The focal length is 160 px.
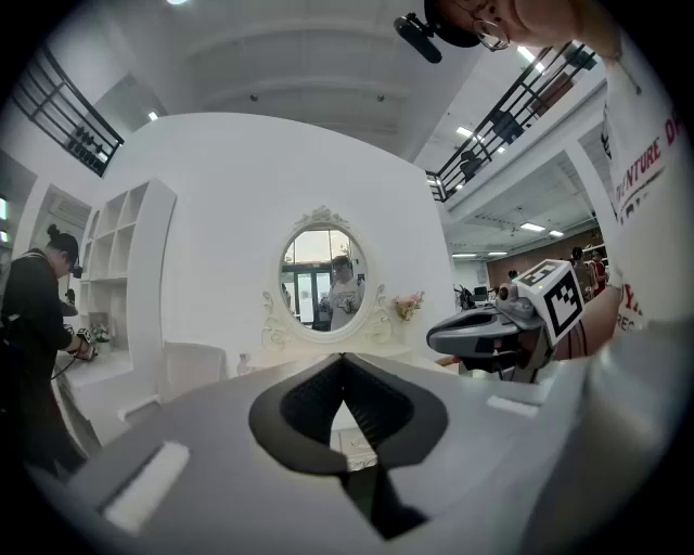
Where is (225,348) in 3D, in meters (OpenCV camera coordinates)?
(-0.632, 0.391, 0.706)

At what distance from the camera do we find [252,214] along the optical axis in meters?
0.884

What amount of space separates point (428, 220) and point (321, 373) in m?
1.284

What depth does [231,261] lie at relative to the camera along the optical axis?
80.9cm

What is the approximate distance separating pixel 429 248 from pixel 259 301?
110.0 cm

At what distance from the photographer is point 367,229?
968mm

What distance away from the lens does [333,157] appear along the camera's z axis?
1089 mm

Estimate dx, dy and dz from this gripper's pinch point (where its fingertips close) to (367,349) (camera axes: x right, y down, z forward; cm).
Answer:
(10.6, 33.8, 69.3)

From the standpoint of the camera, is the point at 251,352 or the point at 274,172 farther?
the point at 274,172

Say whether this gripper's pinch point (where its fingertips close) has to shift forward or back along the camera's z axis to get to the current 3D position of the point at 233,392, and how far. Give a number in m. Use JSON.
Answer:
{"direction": "back", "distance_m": 0.056}

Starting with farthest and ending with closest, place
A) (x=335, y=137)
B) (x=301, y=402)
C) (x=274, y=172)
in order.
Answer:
(x=335, y=137) → (x=274, y=172) → (x=301, y=402)

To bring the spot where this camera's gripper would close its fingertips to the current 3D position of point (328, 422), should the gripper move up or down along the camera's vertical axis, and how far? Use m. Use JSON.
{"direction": "down", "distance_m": 0.042}

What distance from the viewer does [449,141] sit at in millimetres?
2690

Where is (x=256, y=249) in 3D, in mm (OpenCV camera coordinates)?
(-495, -138, 846)

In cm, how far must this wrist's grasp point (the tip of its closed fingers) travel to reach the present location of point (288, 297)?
77.5

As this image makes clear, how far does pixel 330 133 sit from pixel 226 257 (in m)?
1.313

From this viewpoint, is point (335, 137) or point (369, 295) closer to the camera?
point (369, 295)

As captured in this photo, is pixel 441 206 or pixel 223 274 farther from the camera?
pixel 441 206

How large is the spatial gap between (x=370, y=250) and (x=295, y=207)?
52.2 centimetres

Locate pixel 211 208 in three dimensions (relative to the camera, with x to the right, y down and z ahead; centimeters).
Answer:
(-86.1, -42.7, 84.6)

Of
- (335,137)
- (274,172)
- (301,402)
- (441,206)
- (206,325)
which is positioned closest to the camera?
(301,402)

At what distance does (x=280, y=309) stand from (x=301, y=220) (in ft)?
1.604

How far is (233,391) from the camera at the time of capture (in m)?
0.054

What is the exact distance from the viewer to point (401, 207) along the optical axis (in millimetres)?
1073

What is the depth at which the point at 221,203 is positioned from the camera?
866 millimetres

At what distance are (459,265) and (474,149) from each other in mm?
4035

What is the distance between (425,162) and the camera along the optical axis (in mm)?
3253
